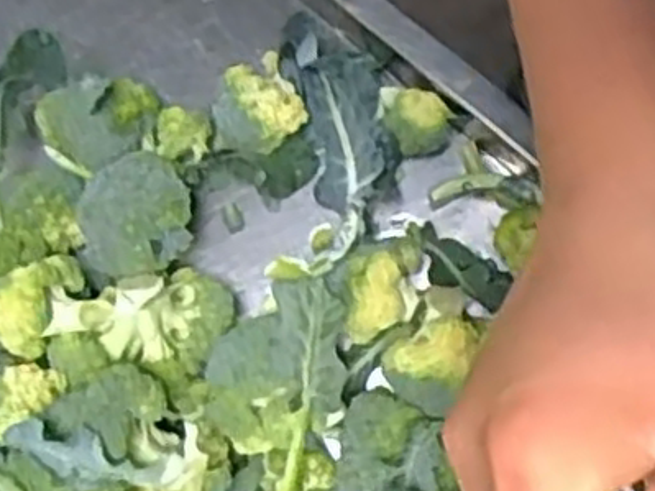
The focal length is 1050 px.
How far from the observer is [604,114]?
0.283 meters

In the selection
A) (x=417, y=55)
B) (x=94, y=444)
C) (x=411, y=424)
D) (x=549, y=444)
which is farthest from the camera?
(x=417, y=55)

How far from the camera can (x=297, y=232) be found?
607mm

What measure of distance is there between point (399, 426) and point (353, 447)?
0.026m

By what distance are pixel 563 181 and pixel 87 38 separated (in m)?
0.425

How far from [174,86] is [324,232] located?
0.127 meters

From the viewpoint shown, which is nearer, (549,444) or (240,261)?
(549,444)

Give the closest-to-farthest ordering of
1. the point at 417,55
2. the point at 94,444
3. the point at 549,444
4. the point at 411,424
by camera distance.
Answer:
1. the point at 549,444
2. the point at 94,444
3. the point at 411,424
4. the point at 417,55

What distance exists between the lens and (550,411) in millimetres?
248

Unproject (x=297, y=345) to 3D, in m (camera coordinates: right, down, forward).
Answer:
(-0.014, 0.049, 0.528)

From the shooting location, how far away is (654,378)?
24.9cm

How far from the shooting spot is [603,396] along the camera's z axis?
0.248 meters

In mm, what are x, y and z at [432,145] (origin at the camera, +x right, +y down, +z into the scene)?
(59, -56, 585)

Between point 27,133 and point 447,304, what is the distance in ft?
0.841

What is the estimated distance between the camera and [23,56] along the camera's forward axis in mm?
548

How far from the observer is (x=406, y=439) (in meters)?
0.517

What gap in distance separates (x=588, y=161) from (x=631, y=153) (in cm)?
1.1

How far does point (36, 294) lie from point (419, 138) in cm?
21.8

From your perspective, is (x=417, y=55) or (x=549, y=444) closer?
(x=549, y=444)

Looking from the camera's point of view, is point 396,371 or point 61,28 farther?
point 61,28

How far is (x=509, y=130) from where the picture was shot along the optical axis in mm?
571

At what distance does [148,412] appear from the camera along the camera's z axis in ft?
1.631

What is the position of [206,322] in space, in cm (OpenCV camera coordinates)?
(-6.3, 3.9, 55.6)
